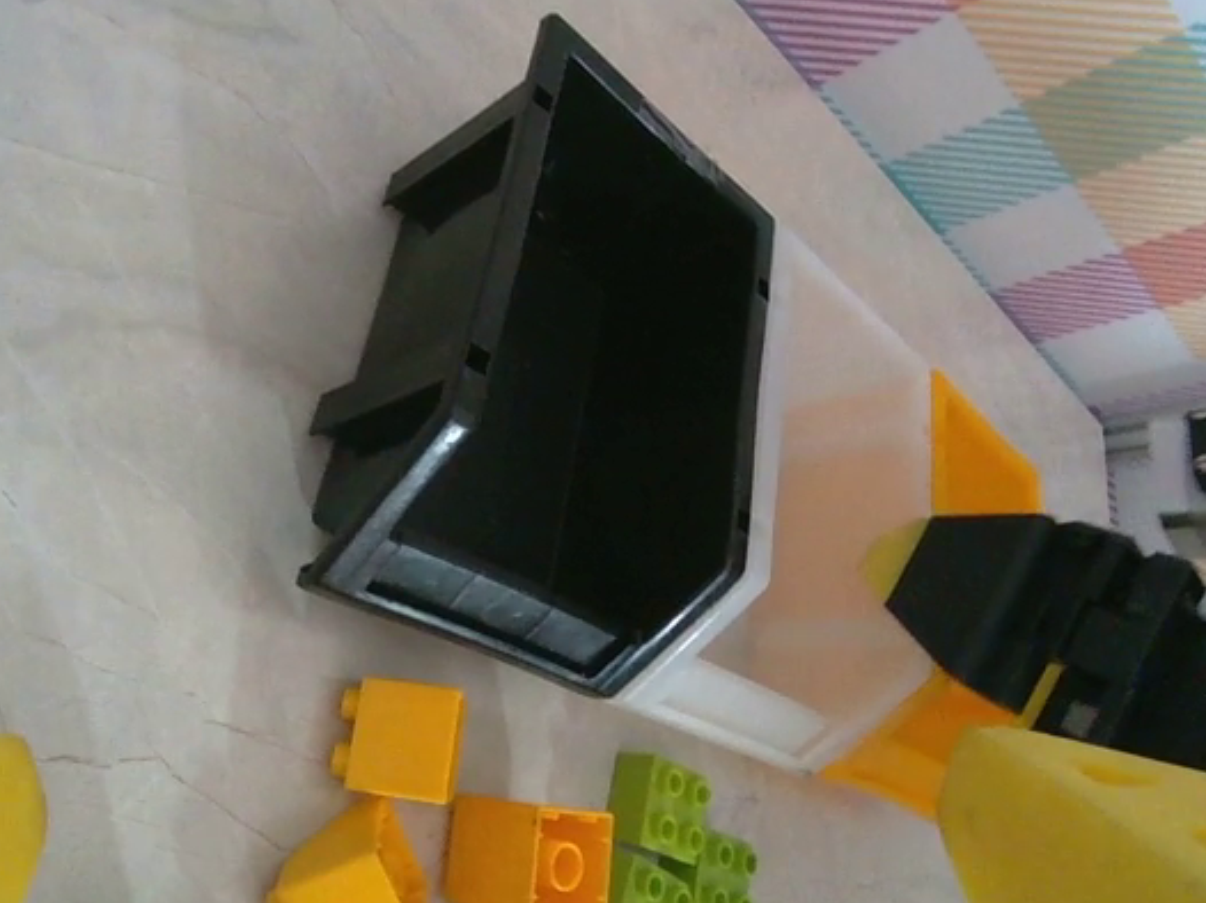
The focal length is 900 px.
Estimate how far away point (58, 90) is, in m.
0.250
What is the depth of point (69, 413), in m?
0.235
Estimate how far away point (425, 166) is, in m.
0.299
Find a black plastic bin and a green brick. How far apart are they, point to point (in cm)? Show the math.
Black plastic bin: pixel (533, 498), depth ≈ 33.2 cm
Green brick: pixel (656, 796), depth ≈ 32.1 cm
Gap across the image ≈ 11.5 cm
Depth gap = 33.2 − 32.1 = 1.1 cm
Straight-line distance = √(gap across the image² + depth gap²) = √(11.5² + 1.1²) = 11.6 cm
